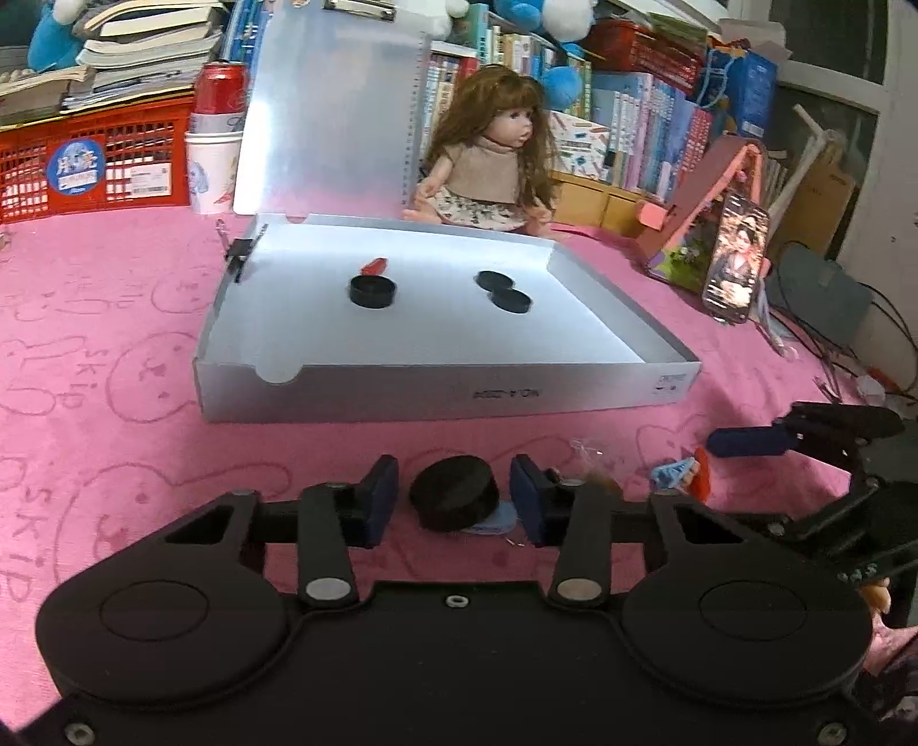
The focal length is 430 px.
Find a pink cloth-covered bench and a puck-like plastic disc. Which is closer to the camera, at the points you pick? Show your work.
Pink cloth-covered bench: pixel (115, 356), depth ≈ 19.1 cm
Puck-like plastic disc: pixel (454, 494), depth ≈ 14.8 cm
Depths: 14.8 < 19.1
Closer to the camera: puck-like plastic disc
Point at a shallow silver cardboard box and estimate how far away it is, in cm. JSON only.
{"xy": [436, 390], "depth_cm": 19.9}
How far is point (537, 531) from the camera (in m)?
0.10
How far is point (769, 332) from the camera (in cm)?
47.6
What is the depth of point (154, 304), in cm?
24.1
